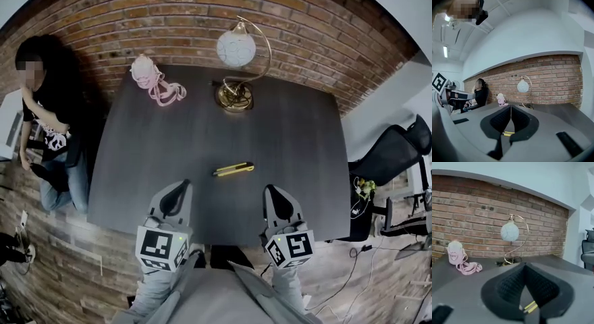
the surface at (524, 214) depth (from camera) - 73cm
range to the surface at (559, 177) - 59cm
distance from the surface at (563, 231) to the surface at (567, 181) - 72cm
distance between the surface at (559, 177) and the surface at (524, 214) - 65cm
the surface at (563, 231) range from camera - 96cm
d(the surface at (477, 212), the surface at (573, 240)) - 120cm
